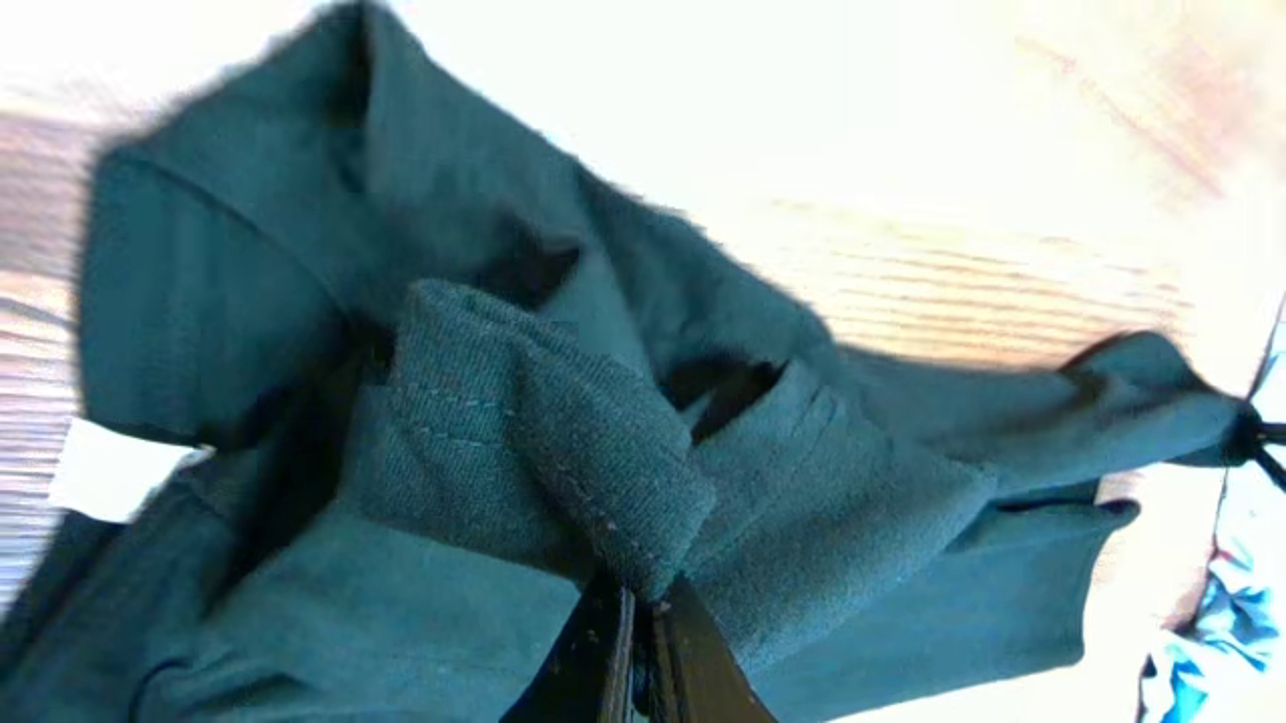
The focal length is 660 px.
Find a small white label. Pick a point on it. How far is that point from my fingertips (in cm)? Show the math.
Where the fingertips would meet: pixel (638, 594), depth ≈ 9.5 cm
Small white label: pixel (111, 472), depth ≈ 18.7 cm
Ahead = object depth - fingertip depth = 18.7 - 9.5 = 9.2 cm
Right of the fingertips ≈ -15.3 cm
Down from the fingertips ≈ -0.2 cm
Distance = sqrt(ahead^2 + right^2 + down^2) = sqrt(9.2^2 + (-15.3)^2 + (-0.2)^2) = 17.9 cm
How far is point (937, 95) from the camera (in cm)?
33.5
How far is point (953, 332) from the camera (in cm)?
37.2
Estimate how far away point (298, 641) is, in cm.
19.2
